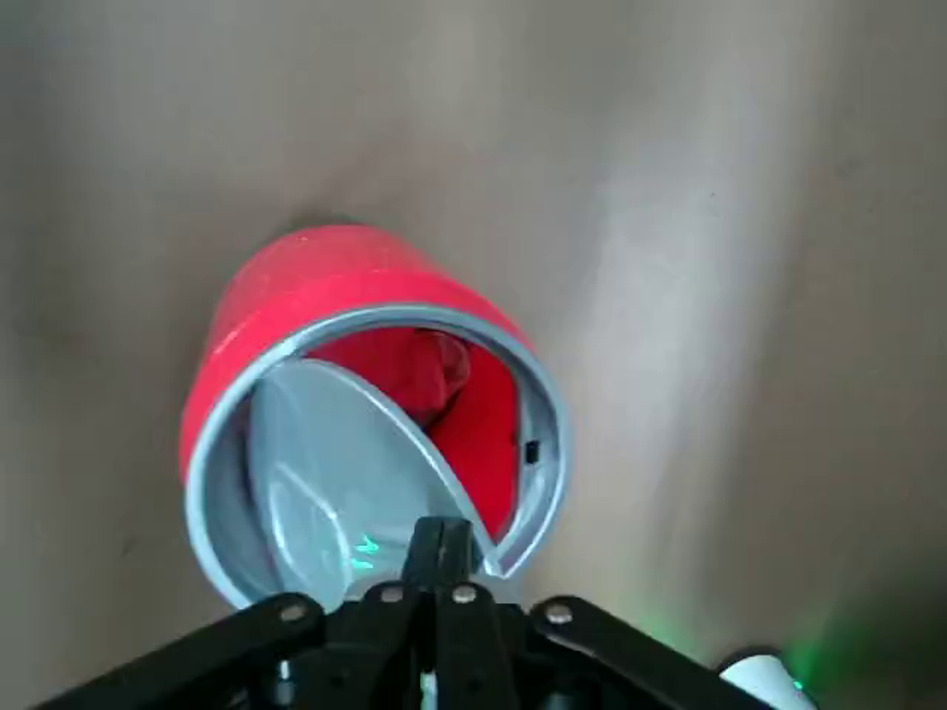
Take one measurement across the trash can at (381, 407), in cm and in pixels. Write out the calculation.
Real size: about 15.8 cm
Endpoints: (179, 440), (549, 381)
Size in pixels = sqrt((549 - 179)^2 + (440 - 381)^2) = 375 px
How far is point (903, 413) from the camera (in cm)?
67.7
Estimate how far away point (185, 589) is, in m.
0.462
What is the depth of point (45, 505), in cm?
40.6
